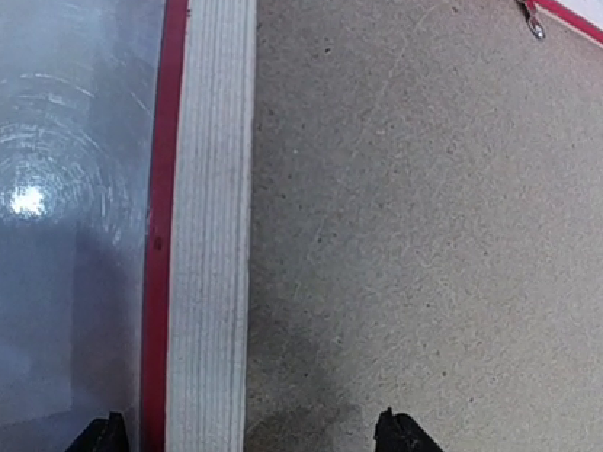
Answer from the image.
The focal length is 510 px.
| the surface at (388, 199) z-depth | 0.127 m |
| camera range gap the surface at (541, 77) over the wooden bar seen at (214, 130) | 0.073 m |
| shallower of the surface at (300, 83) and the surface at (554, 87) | the surface at (300, 83) |
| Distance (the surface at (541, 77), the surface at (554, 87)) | 0.008 m |
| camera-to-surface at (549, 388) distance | 0.153 m |
